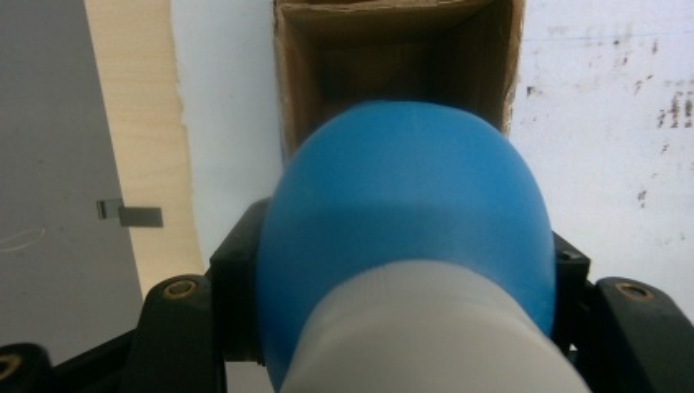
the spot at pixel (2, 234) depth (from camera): 1089 mm
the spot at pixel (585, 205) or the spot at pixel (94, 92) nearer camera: the spot at pixel (585, 205)
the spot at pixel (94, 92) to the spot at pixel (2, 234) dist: 556 mm
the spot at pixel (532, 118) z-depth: 307 mm
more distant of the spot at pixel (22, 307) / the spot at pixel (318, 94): the spot at pixel (22, 307)
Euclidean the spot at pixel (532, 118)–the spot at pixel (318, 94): 187 mm
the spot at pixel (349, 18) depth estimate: 159 mm
